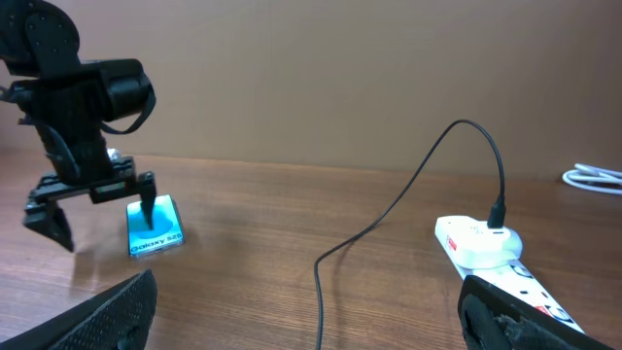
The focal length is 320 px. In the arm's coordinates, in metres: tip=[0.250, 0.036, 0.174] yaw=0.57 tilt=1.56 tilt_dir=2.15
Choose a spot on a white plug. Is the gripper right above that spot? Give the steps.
White plug: at (480, 247)
Where the gripper would land: below the image
Gap right in the image ≈ 0.169 m
Gap up in the image ≈ 0.186 m
Image right, in the arm's axes = (cos(yaw), sin(yaw)) = (cos(0.57), sin(0.57)) = (0.842, 0.540)
Image up, in the arm's axes = (-sin(yaw), cos(yaw)) = (-0.540, 0.842)
Move = gap right × image right + gap up × image up = 0.169 × (0.842, 0.540) + 0.186 × (-0.540, 0.842) = (0.042, 0.248) m
Goal = tip + move = (0.250, 0.036) + (0.042, 0.248) = (0.292, 0.284) m
Length of the move = √(0.042² + 0.248²) = 0.252 m
Lined up (within 0.02 m)? 0.252 ≥ 0.02, so no
